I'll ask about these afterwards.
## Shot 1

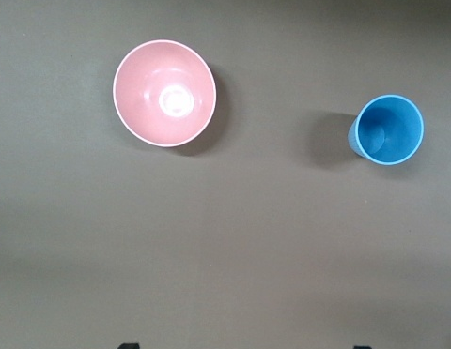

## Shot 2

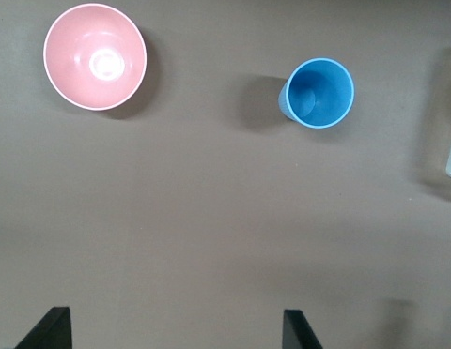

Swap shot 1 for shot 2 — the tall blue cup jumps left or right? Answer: left
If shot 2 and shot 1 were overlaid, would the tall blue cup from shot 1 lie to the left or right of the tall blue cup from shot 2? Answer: right
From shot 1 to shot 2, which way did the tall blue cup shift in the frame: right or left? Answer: left
